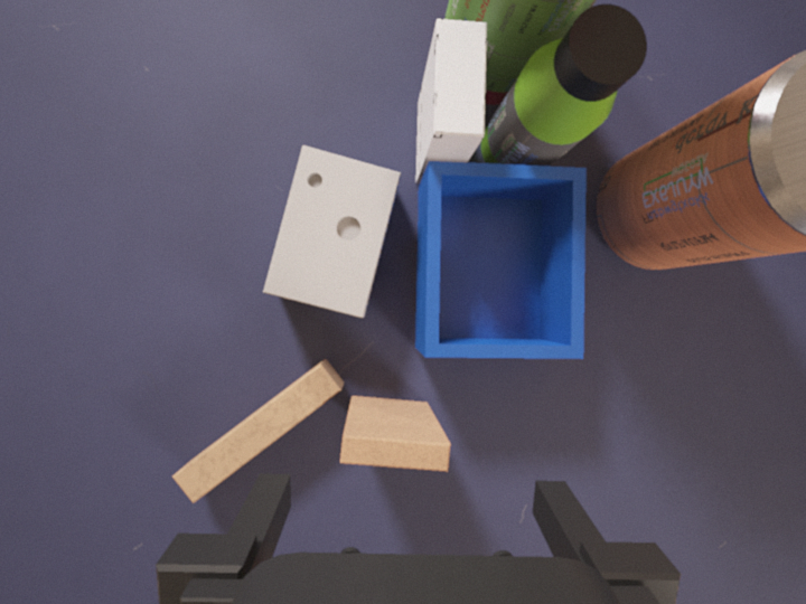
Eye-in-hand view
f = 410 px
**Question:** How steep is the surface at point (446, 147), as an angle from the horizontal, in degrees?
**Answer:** 90

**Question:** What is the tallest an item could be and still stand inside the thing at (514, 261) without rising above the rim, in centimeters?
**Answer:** 4

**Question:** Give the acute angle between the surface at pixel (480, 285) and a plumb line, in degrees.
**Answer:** 90

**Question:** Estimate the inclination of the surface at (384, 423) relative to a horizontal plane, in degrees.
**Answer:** 90

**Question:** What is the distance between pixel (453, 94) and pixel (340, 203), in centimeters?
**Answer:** 7

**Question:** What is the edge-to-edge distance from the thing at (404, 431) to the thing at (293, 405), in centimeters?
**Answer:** 1

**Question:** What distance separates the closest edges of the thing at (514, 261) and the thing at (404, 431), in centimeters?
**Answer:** 3

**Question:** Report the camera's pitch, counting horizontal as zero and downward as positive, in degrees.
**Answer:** 86

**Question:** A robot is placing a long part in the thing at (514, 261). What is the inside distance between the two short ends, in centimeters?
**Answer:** 8

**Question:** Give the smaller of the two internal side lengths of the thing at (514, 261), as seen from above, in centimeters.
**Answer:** 7

